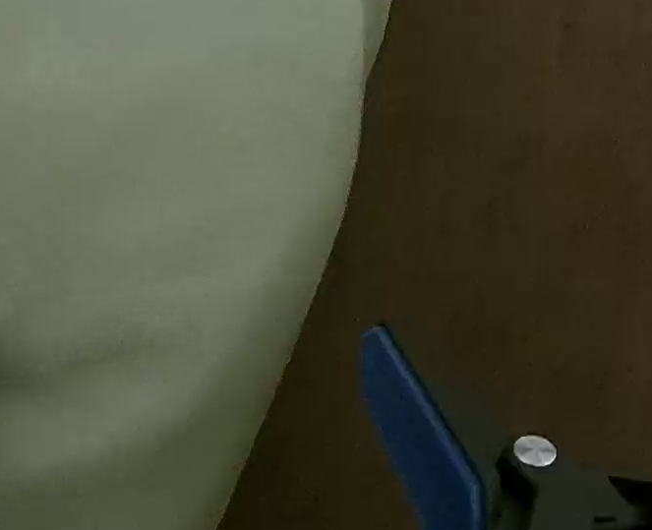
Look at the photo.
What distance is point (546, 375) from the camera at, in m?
About 0.160 m.
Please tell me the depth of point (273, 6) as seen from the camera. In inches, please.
6.0 in from the camera.
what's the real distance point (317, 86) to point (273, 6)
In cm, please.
It's about 2.6 cm.
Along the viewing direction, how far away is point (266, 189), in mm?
Approximately 139 mm.
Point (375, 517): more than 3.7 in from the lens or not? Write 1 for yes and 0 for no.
1
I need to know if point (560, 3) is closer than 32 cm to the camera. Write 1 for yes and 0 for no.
1
